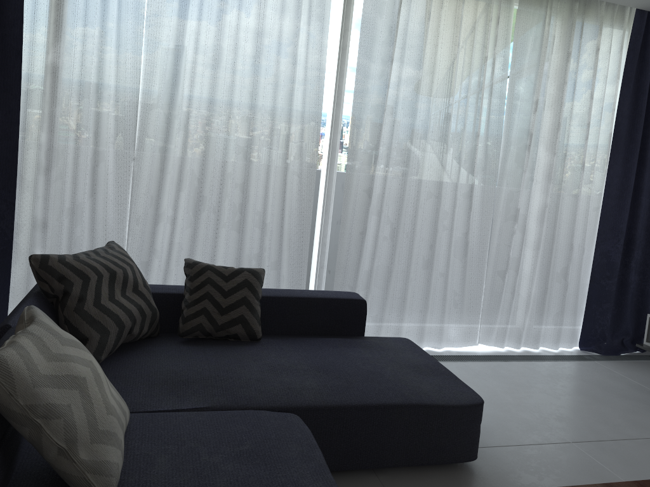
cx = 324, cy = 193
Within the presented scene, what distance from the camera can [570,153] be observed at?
4.10 meters

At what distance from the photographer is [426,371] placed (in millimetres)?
2615

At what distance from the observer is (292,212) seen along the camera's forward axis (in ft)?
11.8

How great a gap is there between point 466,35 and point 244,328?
8.01 feet

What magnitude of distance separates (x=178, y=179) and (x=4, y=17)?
124 cm

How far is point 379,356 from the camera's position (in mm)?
2708

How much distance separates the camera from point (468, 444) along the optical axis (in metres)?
2.34

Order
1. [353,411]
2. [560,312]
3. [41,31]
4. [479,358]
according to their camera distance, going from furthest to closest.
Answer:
[560,312] → [479,358] → [41,31] → [353,411]

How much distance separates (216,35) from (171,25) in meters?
0.27

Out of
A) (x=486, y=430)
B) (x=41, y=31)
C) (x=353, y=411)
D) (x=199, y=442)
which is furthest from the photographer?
(x=41, y=31)

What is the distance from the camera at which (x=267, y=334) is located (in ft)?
9.58

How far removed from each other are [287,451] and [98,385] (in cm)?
62

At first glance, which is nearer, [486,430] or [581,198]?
[486,430]

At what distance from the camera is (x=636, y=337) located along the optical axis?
14.4 ft

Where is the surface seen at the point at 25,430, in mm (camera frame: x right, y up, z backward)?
(-714, -565, -1337)

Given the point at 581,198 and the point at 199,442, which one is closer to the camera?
the point at 199,442

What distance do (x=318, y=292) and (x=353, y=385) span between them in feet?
2.64

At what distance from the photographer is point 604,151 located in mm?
4144

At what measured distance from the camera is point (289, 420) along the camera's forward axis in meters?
2.01

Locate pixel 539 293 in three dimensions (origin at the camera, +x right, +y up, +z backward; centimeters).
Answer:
(157, -73, -410)

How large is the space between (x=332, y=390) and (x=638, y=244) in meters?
3.13

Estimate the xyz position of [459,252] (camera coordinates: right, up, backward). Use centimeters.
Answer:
(93, -41, -388)

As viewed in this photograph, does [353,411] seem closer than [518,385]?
Yes
